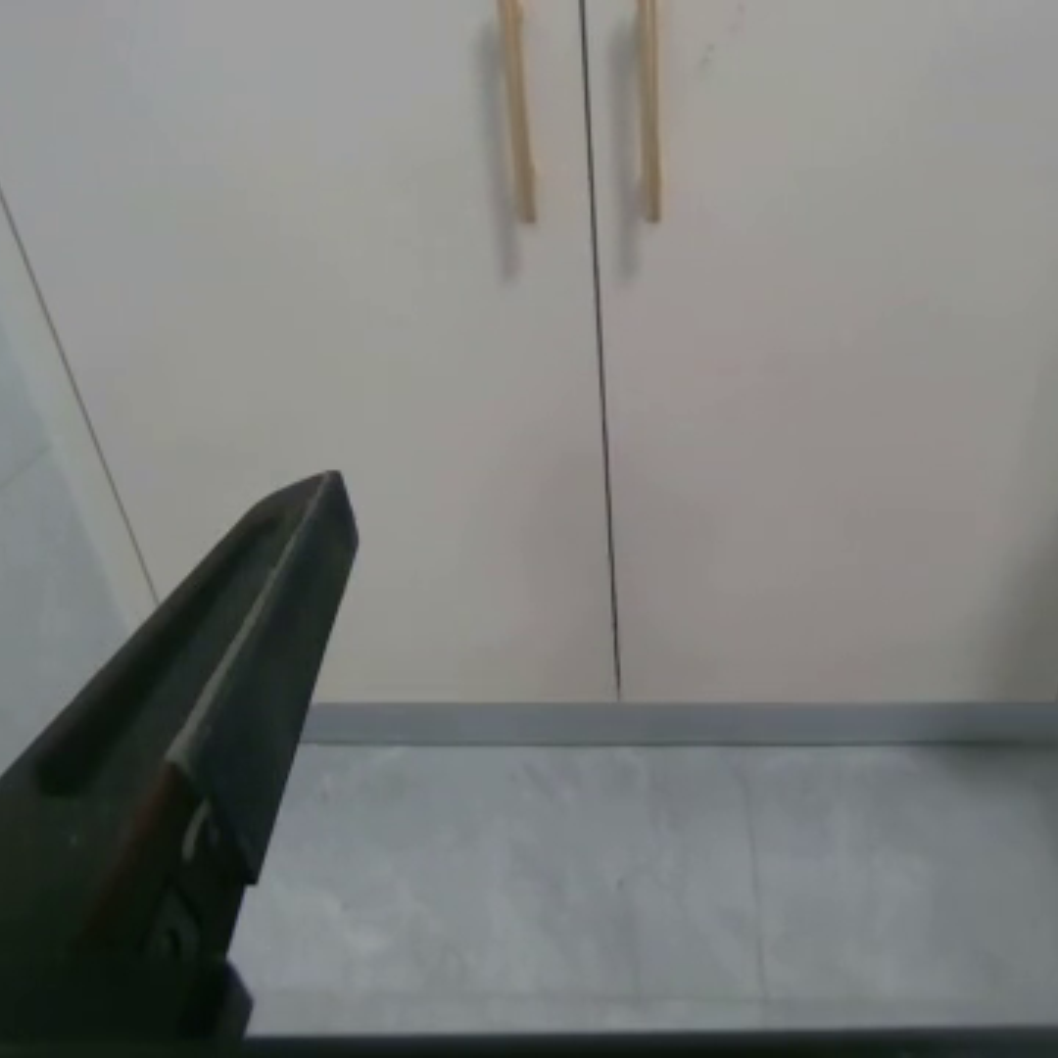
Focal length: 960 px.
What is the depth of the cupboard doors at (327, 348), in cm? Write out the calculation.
Physical size ~ 39.5 cm
Edges: (65, 361), (593, 335)
Apparent size = sqrt((593 - 65)**2 + (361 - 335)**2) = 529 px
Depth = focal length * physical size / apparent size = 960 * 39.5 / 529 = 71.7 cm
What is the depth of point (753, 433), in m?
0.755
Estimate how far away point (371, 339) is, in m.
0.708
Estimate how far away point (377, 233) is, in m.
0.662
